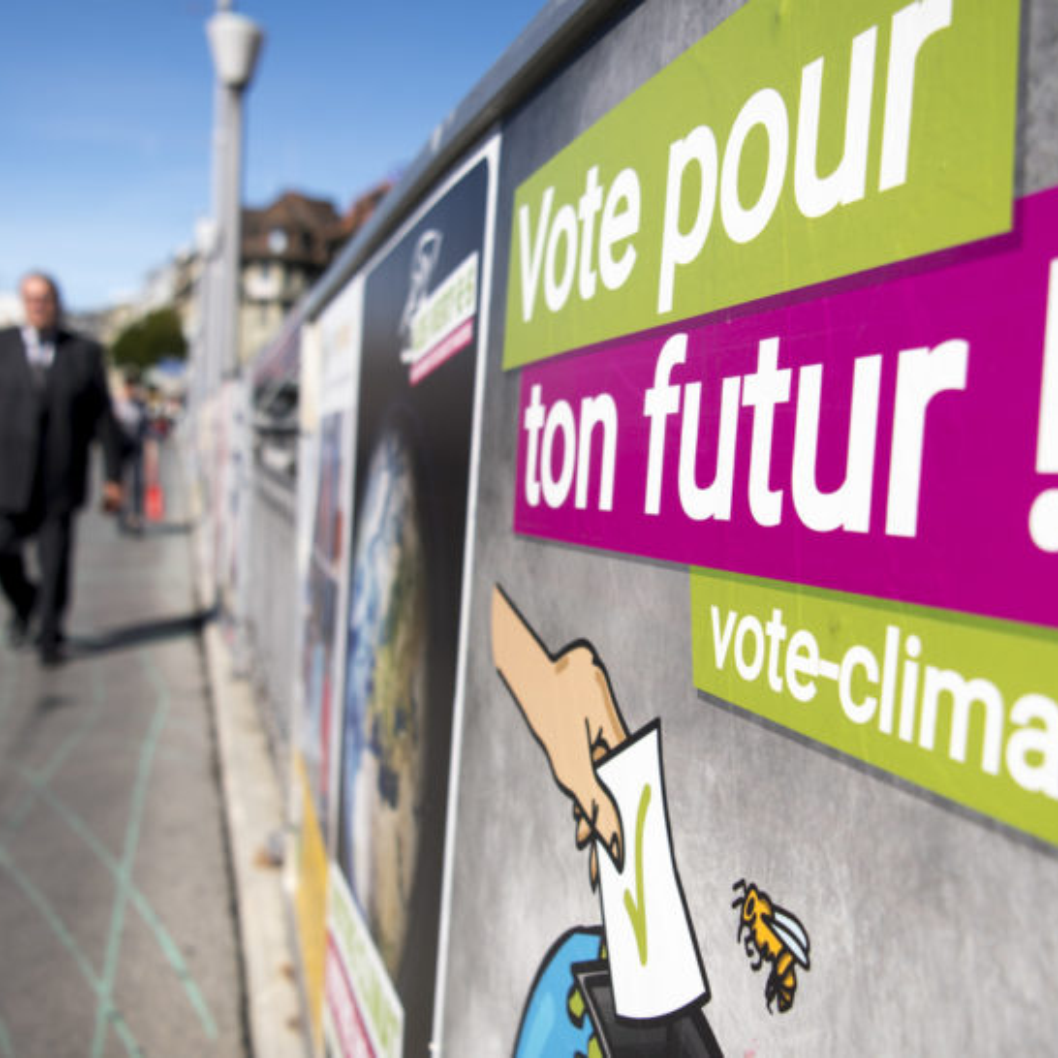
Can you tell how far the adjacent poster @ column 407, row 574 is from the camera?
1.98 metres, roughly.
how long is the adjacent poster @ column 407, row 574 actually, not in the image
I'd guess 1.25 metres.
